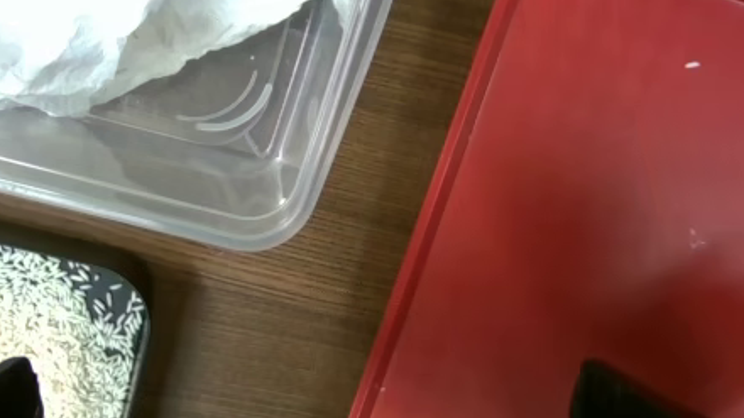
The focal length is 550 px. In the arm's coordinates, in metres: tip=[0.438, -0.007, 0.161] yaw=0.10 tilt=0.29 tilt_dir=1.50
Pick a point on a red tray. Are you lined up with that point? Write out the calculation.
Red tray: pixel (631, 241)
Going straight down, the gripper lands at: (291, 202)
Gap right in the image ≈ 0.170 m
Gap up in the image ≈ -0.020 m
Image right, in the arm's axes = (cos(yaw), sin(yaw)) = (cos(0.10), sin(0.10)) = (0.995, 0.100)
Image up, in the arm's axes = (-sin(yaw), cos(yaw)) = (-0.100, 0.995)
Move = gap right × image right + gap up × image up = 0.170 × (0.995, 0.100) + (-0.020) × (-0.100, 0.995) = (0.171, -0.003) m
Target = tip + move = (0.438, -0.007) + (0.171, -0.003) = (0.609, -0.010) m
Distance to move = √(0.171² + (-0.003)²) = 0.171 m
Lined up (within 0.02 m)? 0.171 ≥ 0.02, so no
